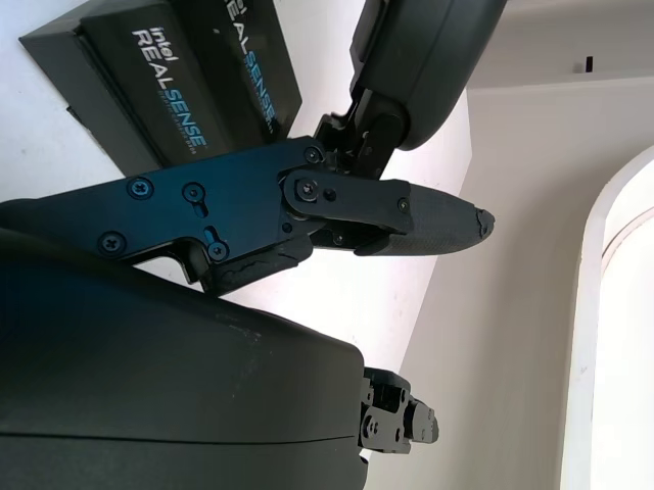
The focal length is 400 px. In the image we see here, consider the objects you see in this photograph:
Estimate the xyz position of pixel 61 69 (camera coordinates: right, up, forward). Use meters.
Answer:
(-0.120, 0.077, 0.175)

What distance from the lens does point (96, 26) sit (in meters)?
0.159

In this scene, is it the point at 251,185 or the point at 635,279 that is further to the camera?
the point at 635,279

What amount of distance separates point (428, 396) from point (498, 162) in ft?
1.867

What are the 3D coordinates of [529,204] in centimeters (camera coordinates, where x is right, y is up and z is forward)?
(42.2, 9.0, 86.8)

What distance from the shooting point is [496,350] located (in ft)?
2.366

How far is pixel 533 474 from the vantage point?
0.606 meters

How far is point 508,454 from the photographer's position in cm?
63.0

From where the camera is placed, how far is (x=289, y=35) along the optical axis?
1.071 ft

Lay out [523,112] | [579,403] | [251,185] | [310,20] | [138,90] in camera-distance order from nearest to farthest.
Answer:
1. [251,185]
2. [138,90]
3. [310,20]
4. [579,403]
5. [523,112]

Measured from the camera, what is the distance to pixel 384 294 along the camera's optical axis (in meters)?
0.604

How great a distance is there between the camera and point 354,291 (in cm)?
50.8

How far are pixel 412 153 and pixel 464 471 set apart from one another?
0.508 metres

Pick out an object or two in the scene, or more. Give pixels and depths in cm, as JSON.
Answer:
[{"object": "box", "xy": [169, 82], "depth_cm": 17.4}]

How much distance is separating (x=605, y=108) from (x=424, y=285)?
0.658 metres

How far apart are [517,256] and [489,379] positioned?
25.9 cm

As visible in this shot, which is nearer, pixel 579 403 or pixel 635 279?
pixel 579 403

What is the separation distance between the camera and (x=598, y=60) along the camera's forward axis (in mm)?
1136
